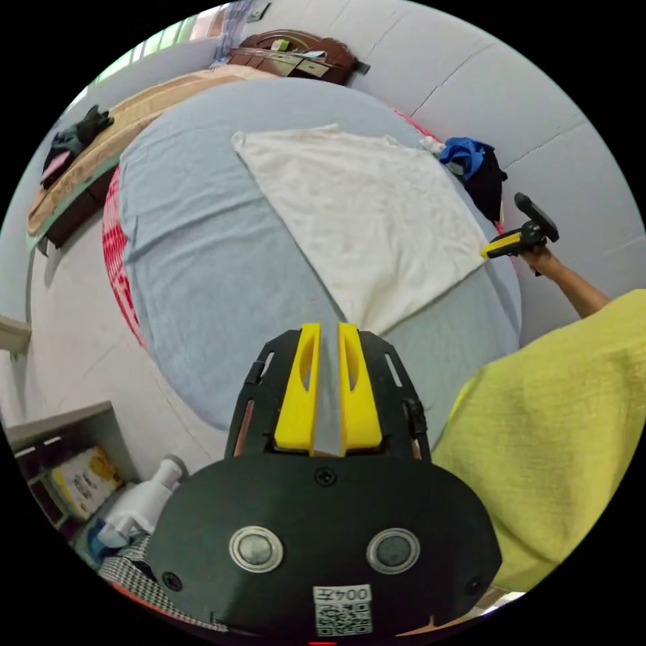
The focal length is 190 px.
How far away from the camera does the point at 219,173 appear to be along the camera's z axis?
0.689 ft

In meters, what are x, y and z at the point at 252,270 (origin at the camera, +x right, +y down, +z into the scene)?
(-0.091, -0.070, 0.214)

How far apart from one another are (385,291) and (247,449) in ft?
0.82

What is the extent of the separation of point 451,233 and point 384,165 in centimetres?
23.5

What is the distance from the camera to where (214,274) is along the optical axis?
0.20 meters

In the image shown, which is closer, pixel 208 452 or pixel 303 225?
pixel 208 452

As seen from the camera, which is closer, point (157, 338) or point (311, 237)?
point (157, 338)

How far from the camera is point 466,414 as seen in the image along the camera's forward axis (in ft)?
0.88

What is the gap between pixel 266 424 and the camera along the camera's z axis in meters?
0.06

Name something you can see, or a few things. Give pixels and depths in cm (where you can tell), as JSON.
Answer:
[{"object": "beige bed", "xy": [134, 114]}, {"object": "white t-shirt", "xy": [363, 214], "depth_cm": 27.4}, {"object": "blue-grey bed", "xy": [201, 256], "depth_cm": 19.3}, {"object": "wooden cabinet", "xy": [297, 56]}]

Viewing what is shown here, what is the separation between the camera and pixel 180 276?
18.1 cm

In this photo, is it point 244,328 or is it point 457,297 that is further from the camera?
point 457,297

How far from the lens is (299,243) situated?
23.4cm

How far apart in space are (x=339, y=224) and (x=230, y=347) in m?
0.22

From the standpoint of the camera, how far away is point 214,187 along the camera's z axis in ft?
0.68

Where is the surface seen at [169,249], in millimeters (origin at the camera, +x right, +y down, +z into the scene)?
(-201, -100, 178)

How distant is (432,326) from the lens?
0.31m

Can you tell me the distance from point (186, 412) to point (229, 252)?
0.653 feet
